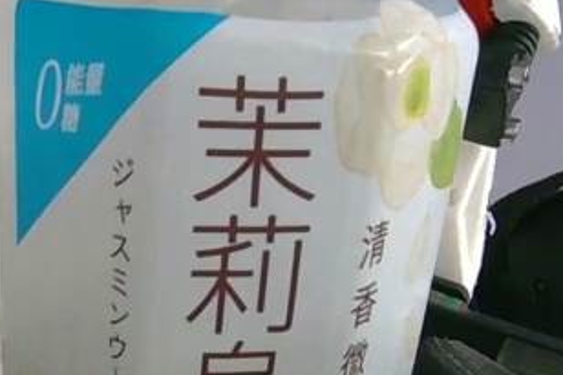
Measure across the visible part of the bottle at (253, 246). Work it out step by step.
Actual size ≈ 5.6 cm
Edge pixels: (0, 246), (435, 246)
Size in the image = 435 − 0 = 435 px
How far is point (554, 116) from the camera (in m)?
0.686
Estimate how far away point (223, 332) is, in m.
0.094
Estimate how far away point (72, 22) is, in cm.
8.5
